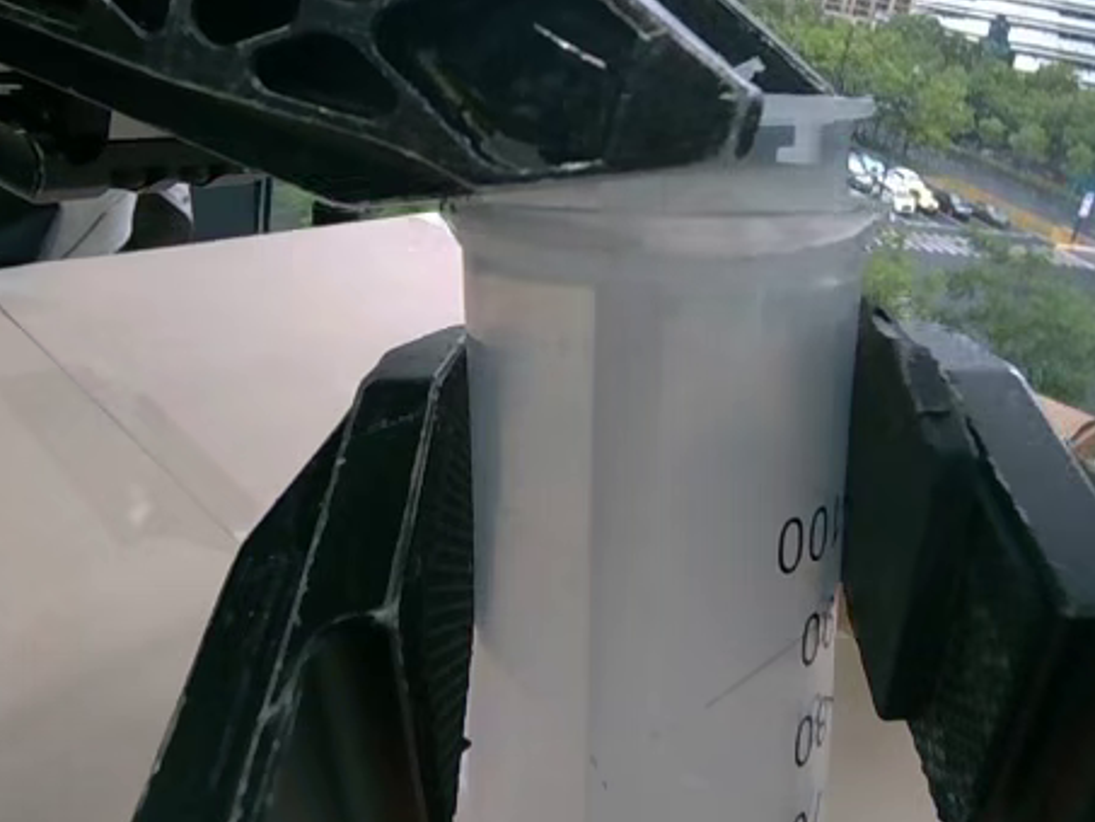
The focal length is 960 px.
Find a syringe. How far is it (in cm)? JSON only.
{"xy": [663, 320], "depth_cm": 7.8}
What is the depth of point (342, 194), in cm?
7.4
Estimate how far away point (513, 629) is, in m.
0.090
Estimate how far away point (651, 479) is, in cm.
8.2
